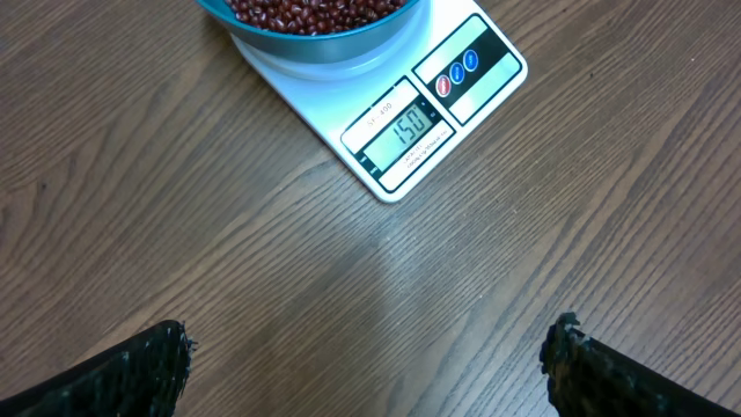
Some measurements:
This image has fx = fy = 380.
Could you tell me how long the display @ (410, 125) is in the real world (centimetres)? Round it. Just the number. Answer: 5
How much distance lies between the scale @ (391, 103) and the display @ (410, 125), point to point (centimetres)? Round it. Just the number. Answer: 2
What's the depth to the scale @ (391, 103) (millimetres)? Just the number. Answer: 268
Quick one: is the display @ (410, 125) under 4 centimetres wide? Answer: yes
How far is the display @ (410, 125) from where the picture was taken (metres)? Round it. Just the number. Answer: 0.27
